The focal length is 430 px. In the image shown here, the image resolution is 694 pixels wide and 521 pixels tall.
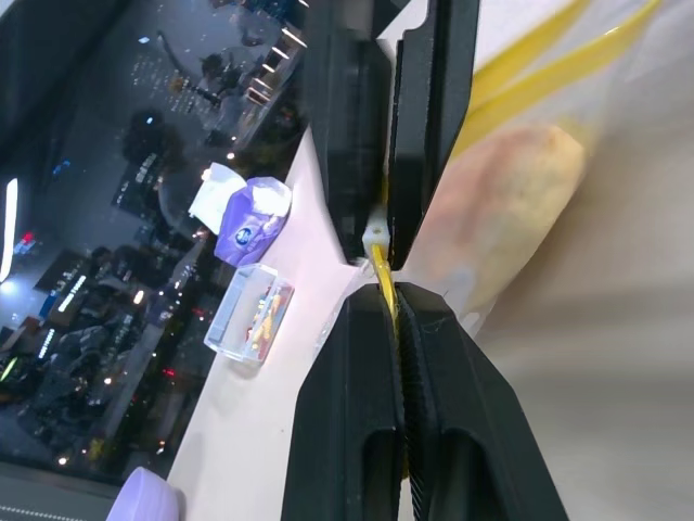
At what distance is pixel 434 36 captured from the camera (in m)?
0.080

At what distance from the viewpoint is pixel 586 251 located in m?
0.166

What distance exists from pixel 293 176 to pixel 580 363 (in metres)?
0.583

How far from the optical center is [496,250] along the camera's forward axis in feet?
0.496

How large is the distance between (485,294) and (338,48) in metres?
0.105

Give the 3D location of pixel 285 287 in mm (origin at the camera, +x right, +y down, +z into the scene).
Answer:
(-63, 22, 440)

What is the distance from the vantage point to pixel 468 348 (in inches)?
2.76

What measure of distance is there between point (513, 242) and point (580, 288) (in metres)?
0.036

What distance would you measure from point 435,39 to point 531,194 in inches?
3.28

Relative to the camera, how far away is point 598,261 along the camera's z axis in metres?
0.160

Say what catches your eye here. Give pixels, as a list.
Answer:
- clear plastic bag (501, 206)

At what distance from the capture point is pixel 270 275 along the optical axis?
0.440 m

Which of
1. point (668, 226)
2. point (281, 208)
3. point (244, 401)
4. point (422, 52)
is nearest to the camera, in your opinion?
point (422, 52)

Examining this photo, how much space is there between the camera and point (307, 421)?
0.063 meters

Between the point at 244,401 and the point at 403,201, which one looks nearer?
the point at 403,201

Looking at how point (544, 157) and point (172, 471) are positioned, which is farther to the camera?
point (172, 471)

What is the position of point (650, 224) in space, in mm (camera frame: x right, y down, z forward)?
(106, -15, 150)

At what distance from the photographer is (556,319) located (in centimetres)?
16.4
